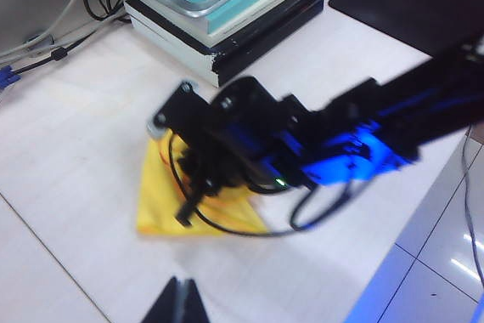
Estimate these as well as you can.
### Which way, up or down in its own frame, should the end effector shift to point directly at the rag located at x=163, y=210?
Down.

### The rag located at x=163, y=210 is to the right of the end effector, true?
Nope.

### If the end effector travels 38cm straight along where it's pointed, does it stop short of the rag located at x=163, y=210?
Nope.

